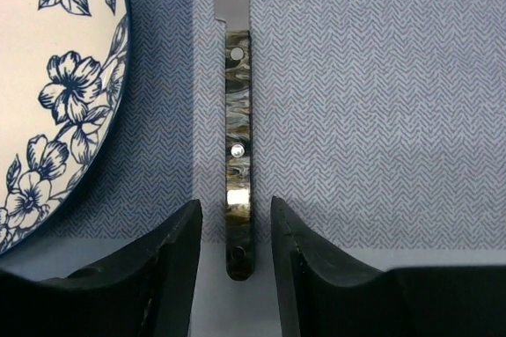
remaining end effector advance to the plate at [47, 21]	8.3 centimeters
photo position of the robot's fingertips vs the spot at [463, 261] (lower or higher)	Higher
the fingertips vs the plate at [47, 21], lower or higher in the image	Lower
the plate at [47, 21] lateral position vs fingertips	Left: 9.4 centimeters
